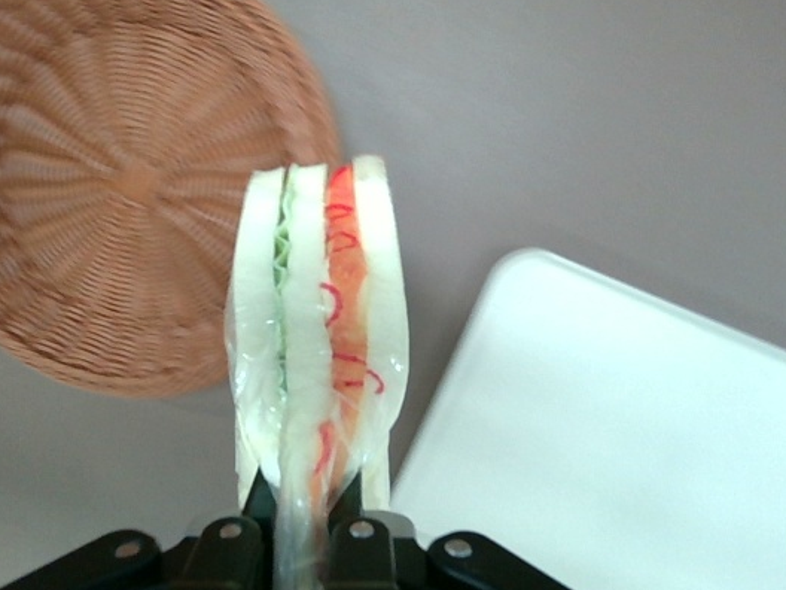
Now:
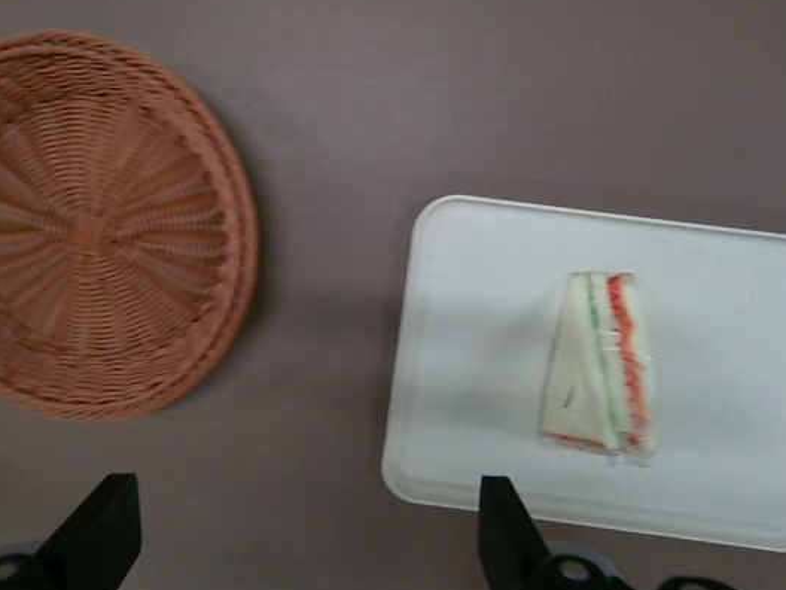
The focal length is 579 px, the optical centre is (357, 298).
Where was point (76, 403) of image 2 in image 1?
[76, 366]
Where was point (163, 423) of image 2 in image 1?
[159, 405]
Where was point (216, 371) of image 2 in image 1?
hidden
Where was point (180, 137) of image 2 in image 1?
[269, 106]
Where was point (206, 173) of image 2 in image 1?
[287, 153]
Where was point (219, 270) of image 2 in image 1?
hidden
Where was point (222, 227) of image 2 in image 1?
hidden
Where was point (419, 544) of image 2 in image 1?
out of view
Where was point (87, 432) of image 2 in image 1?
[71, 394]
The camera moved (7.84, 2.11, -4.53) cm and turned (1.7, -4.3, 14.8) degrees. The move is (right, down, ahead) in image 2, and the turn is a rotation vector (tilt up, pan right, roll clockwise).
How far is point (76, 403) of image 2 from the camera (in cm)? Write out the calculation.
In image 1: (76, 366)
Lens distortion: small
Without the rotation = (76, 366) rotated by (-1.7, 4.3, -14.8) degrees = (154, 443)
Disparity in x = 154 − 76 = 78 px
Pixels from centre = 154 − 357 = -203 px
Depth = (focal length × move right − pixels from centre × move ahead) ÷ disparity = (579 × 7.84 − (-203) × (-4.53)) ÷ 78 = (4539.36 − 919.59) ÷ 78 = 3619.77 ÷ 78 = 46.4 cm
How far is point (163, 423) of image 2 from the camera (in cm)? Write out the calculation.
In image 1: (159, 405)
Lens distortion: small
Without the rotation = (159, 405) rotated by (-1.7, 4.3, -14.8) degrees = (240, 461)
Disparity in x = 240 − 163 = 77 px
Pixels from centre = 240 − 357 = -117 px
Depth = (focal length × move right − pixels from centre × move ahead) ÷ disparity = (579 × 7.84 − (-117) × (-4.53)) ÷ 77 = (4539.36 − 530.01) ÷ 77 = 4009.35 ÷ 77 = 52.1 cm
